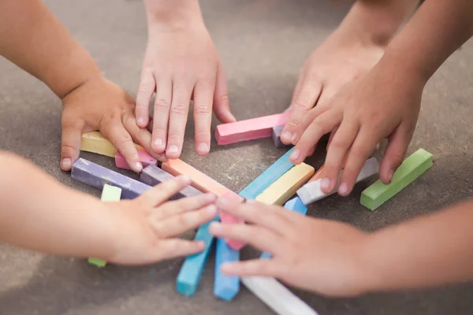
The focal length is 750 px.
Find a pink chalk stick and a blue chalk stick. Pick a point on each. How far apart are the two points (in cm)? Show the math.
Pink chalk stick: at (249, 128), depth: about 70.3 cm
Blue chalk stick: at (106, 177), depth: about 64.2 cm
Offset across the image: about 13.0 cm
Depth offset = 70.3 - 64.2 = 6.1 cm
Distance = sqrt(offset across the image^2 + depth offset^2) = sqrt(13.0^2 + 6.1^2) = 14.4 cm
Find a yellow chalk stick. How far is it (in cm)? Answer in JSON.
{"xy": [99, 144], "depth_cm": 68.4}
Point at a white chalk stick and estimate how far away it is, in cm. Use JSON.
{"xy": [318, 194], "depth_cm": 63.2}
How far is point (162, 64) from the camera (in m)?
0.734
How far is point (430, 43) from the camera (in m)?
0.658
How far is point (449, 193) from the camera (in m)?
0.657
